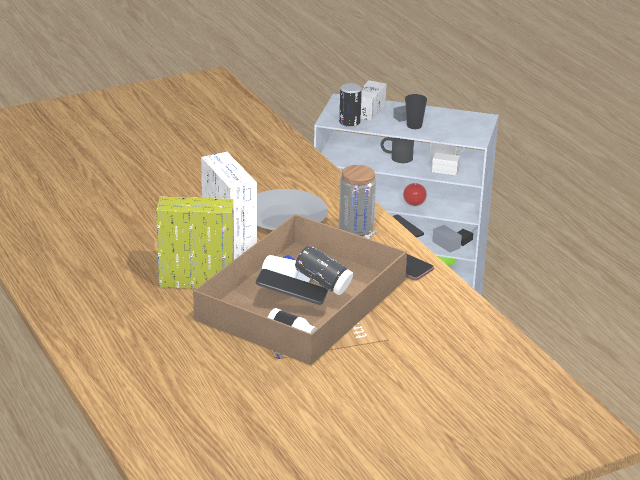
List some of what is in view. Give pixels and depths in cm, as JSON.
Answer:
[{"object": "jar", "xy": [357, 199], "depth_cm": 348.9}, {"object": "phone", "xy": [291, 286], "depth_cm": 323.6}]

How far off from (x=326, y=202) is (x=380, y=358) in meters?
0.671

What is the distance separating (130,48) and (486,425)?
4185 mm

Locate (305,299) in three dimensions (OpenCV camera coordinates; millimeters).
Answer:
(-31, 128, 3209)

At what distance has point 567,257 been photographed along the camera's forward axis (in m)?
5.262

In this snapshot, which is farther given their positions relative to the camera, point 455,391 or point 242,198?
point 242,198

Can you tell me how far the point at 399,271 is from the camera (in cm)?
333.7

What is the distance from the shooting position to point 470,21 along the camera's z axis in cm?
711.4

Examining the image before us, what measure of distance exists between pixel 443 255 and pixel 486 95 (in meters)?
1.829

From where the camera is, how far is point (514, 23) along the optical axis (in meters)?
7.106

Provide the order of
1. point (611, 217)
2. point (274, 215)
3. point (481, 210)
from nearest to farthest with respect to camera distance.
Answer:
point (274, 215), point (481, 210), point (611, 217)

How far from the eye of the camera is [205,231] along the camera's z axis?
10.662 feet

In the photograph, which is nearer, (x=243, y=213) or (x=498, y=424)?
(x=498, y=424)

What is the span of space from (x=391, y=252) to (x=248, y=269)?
0.325m

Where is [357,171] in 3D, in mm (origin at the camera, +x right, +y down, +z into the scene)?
(88, -161, 3503)

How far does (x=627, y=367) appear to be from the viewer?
469.4cm

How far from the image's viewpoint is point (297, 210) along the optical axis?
3633mm

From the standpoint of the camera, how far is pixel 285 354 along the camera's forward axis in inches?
122.53
